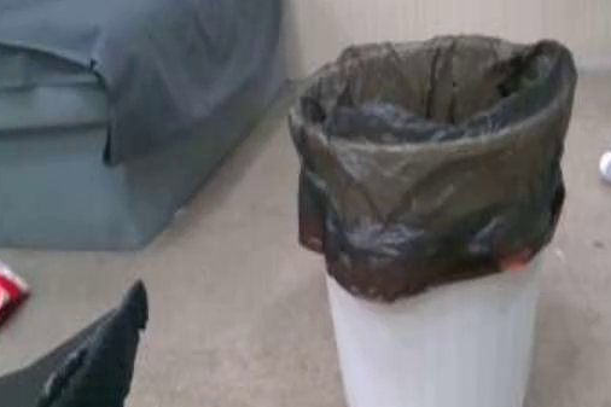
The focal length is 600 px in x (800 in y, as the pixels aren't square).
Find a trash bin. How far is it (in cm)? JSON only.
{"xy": [431, 193], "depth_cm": 45.4}
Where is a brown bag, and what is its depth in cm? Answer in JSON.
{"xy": [428, 143], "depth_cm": 44.6}
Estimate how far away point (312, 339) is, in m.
0.751
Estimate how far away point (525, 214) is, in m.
0.477
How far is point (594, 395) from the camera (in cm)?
62.3
